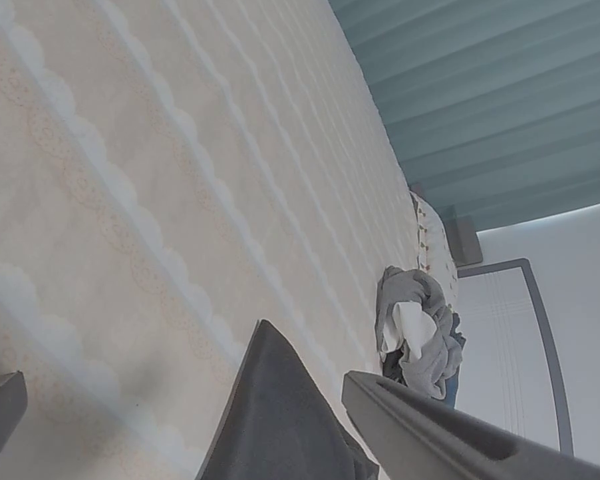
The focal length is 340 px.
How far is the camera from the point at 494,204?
181.3 centimetres

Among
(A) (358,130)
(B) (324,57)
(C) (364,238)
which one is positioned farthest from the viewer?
(A) (358,130)

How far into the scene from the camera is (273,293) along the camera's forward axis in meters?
0.28

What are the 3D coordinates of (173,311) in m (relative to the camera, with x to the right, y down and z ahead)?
(-0.067, 0.040, 0.178)

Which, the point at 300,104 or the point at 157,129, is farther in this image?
the point at 300,104

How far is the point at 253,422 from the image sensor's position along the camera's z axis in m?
0.21

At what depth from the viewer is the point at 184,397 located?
17.5cm

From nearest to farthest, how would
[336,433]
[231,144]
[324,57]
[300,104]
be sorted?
[231,144], [336,433], [300,104], [324,57]

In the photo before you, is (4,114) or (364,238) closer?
(4,114)

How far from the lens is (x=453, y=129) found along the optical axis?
5.276 feet

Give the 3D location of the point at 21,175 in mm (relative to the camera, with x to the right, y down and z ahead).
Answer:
(-112, -26, 108)

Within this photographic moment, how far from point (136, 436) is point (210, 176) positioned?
16.7cm

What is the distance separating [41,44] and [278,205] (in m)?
0.23

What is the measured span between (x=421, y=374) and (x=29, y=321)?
550 mm

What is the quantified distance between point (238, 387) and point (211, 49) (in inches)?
10.53

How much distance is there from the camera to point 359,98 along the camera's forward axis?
0.96m

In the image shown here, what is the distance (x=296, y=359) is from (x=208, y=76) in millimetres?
239

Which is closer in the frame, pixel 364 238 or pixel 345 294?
pixel 345 294

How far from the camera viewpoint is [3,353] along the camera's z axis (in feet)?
0.30

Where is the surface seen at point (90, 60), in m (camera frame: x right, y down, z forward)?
(-0.108, -0.099, 0.148)

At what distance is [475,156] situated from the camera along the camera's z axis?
1678mm

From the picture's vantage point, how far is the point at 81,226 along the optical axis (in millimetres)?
133

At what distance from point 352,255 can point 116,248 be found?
0.39m
